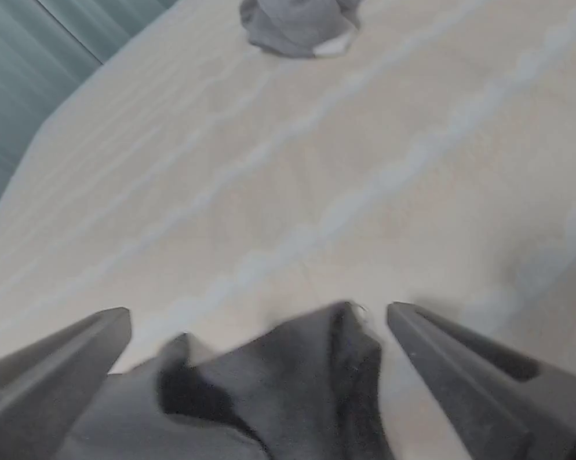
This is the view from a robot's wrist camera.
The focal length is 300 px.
- Can you measure the spot at pixel (17, 286) to the spot at pixel (352, 80)? Measure in millimetres. Return JSON.
- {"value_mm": 483}
- does the spot at pixel (352, 80) sit closer to the lens than the spot at pixel (17, 286) does
Return JSON.
- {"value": true}
- What is the true 3D distance from the spot at pixel (177, 314) to the spot at pixel (418, 130)? Measure in millimetres. Return JSON.
- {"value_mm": 174}
- What distance separates the spot at pixel (426, 258) from the spot at pixel (22, 75)? Measure in millimetres. Return JSON.
- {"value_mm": 1884}
- Quick one: depth of the spot at pixel (177, 314)? Measure in millimetres. Return JSON.
- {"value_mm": 177}
- What distance is the spot at pixel (418, 130) from the camera at? Measure in millimetres. Return JSON.
- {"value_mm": 151}
